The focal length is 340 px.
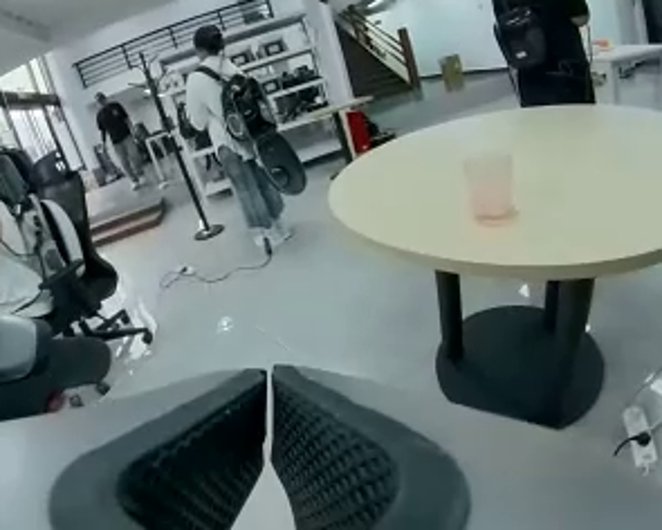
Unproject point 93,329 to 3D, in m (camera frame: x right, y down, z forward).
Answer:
(-1.365, 0.431, 1.706)

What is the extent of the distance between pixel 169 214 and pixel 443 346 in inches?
148.06

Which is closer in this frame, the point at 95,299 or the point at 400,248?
the point at 400,248

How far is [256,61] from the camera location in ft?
11.046

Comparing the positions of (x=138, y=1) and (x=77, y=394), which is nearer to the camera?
(x=77, y=394)

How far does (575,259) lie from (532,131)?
0.662 metres

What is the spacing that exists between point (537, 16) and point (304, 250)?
1882 mm

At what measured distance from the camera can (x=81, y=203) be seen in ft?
4.750

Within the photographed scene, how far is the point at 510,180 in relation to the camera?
0.523 meters

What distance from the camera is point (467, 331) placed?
1368 millimetres

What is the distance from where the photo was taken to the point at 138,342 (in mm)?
1793

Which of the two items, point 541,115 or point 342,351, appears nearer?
point 541,115

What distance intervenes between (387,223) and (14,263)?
1.581 metres

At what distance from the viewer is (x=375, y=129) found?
168.47 inches

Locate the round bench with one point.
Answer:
(613, 185)

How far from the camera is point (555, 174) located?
0.640m

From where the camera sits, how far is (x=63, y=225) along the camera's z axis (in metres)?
1.360

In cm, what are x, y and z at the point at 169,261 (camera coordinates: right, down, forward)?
(-136.6, 0.5, 268.7)
